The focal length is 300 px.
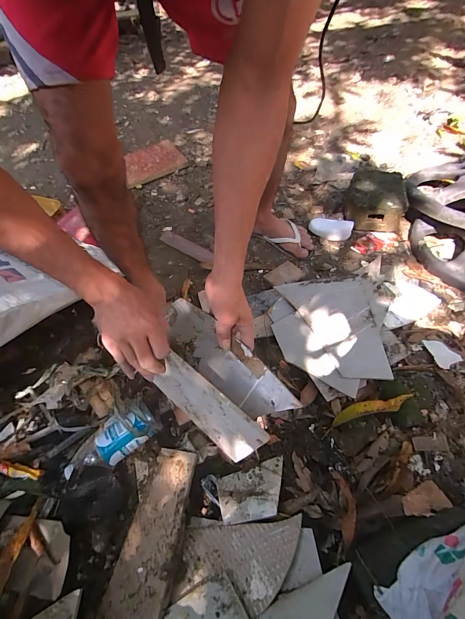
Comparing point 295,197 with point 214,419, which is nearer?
point 214,419

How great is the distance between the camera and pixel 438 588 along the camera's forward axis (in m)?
0.39

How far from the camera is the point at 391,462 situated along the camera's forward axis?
0.61 m

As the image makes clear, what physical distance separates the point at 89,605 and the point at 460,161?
5.600ft

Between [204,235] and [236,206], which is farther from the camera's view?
[204,235]

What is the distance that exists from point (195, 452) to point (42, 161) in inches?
61.49

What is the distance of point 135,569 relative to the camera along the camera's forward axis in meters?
0.52

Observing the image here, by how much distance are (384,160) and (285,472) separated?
4.107 feet

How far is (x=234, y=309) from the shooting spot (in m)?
0.46

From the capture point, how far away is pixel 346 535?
52.1 cm

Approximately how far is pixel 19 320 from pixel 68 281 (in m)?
0.34

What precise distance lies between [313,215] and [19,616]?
1.20 metres

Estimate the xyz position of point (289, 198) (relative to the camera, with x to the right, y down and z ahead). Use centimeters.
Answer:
(21.1, -41.0, 109.9)

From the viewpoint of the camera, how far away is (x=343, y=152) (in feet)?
4.19

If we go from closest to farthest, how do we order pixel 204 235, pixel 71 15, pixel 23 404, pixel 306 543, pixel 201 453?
1. pixel 71 15
2. pixel 306 543
3. pixel 201 453
4. pixel 23 404
5. pixel 204 235

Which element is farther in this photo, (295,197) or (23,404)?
(295,197)

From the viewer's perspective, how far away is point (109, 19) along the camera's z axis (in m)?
0.41

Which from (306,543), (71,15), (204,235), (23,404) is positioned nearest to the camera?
(71,15)

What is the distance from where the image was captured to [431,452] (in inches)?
24.76

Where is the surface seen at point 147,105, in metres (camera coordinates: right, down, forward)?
(-0.465, -1.119, 1.625)

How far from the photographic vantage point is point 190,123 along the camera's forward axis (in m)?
1.52

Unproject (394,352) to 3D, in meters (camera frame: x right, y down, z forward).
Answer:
(0.381, 0.101, 0.696)

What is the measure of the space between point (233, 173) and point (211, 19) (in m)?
0.30
